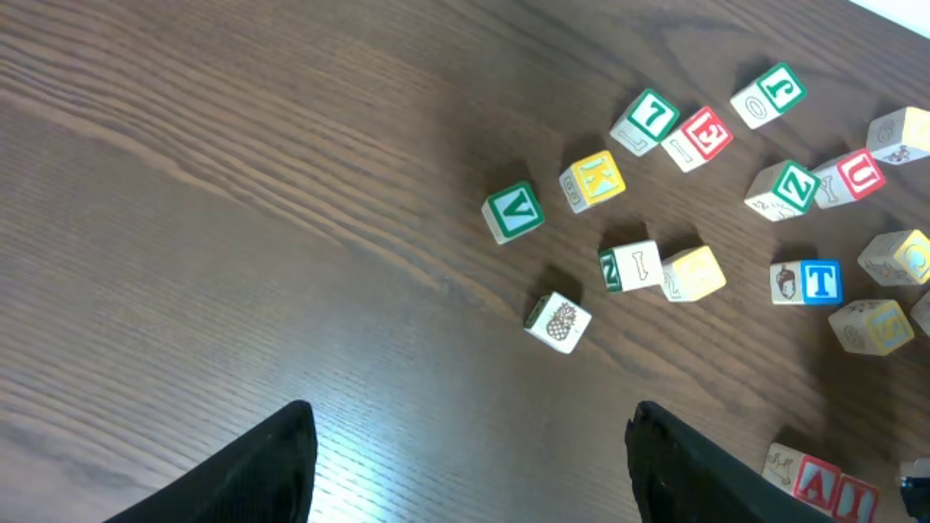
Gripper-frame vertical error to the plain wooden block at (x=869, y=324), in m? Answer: 0.111 m down.
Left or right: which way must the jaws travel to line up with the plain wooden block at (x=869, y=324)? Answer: Right.
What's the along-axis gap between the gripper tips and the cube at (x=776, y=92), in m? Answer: Around 0.286 m.
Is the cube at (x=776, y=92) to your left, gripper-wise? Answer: Nope.
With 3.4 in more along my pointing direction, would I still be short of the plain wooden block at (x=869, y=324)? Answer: Yep.
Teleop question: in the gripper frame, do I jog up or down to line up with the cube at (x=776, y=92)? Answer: Up.
